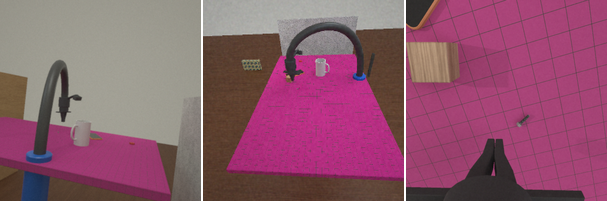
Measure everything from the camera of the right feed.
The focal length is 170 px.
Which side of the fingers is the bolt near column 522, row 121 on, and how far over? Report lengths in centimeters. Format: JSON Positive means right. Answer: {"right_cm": 3.2}
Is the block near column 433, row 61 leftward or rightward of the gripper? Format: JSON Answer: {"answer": "left"}
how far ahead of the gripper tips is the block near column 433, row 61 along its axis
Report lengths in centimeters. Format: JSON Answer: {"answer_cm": 3.0}
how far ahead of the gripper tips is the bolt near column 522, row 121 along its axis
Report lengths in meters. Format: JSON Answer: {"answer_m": 0.060}
